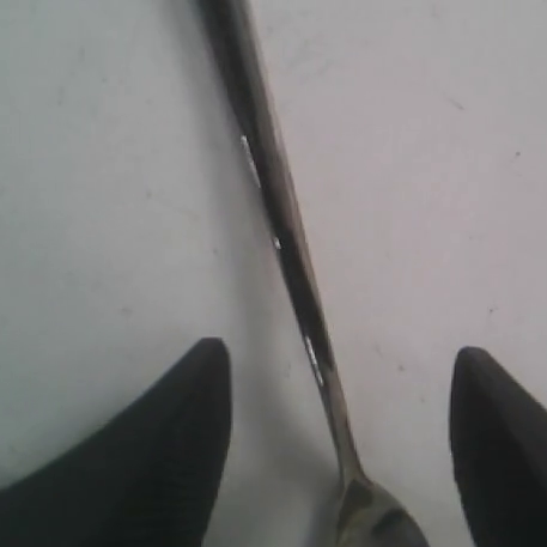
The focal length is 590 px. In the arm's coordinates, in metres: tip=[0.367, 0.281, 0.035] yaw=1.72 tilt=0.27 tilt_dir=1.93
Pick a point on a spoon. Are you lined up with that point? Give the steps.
Spoon: at (290, 256)
Going straight down, the gripper lands at: (319, 356)
Offset right in the picture: about -0.007 m
Offset up in the picture: about 0.026 m
Picture right, in the arm's axes = (cos(yaw), sin(yaw)) = (cos(1.72), sin(1.72)) = (-0.149, 0.989)
Picture up, in the arm's axes = (-sin(yaw), cos(yaw)) = (-0.989, -0.149)
Move = offset right * picture right + offset up * picture up = -0.007 * (-0.149, 0.989) + 0.026 * (-0.989, -0.149) = (-0.025, -0.011) m
New position = tip + move = (0.367, 0.281) + (-0.025, -0.011) = (0.342, 0.270) m
Distance to move = sqrt((-0.025)^2 + (-0.011)^2) = 0.027 m
Lined up (within 0.02 m)? 0.027 >= 0.02, so no
